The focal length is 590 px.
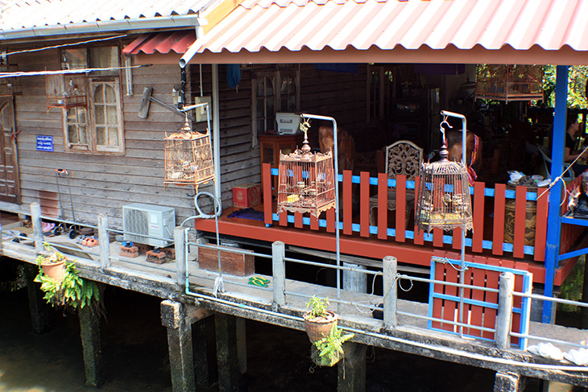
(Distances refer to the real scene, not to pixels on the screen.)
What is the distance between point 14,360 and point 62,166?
3622 mm

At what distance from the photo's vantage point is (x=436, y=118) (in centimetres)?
1427

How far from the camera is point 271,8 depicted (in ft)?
26.0

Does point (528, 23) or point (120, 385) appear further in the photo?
point (120, 385)

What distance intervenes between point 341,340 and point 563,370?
2.23 m

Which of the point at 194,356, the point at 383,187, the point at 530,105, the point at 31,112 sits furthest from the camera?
the point at 530,105

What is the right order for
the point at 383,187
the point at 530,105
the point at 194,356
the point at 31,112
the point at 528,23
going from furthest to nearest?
the point at 530,105 → the point at 31,112 → the point at 194,356 → the point at 383,187 → the point at 528,23

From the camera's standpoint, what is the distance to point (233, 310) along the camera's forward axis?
7.63m

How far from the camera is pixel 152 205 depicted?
31.3ft

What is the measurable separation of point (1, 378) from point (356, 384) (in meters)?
6.57

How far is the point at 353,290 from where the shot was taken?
26.1ft

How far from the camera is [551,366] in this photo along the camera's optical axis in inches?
223

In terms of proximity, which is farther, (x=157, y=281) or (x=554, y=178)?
(x=157, y=281)

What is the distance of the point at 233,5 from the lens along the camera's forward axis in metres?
8.11

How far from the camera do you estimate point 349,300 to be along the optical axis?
7.33 m

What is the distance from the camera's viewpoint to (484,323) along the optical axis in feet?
20.4

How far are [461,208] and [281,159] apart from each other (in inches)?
88.0

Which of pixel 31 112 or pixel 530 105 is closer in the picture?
pixel 31 112

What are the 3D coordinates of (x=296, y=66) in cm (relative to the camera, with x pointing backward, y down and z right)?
(-1078, -237, 5)

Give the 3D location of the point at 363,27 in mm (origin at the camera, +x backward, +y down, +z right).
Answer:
(-6613, -1887, 781)

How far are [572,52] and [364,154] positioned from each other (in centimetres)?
522

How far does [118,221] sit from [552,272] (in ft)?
22.6

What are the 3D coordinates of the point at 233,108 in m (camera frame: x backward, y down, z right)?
(-9.45, -1.41, -0.96)
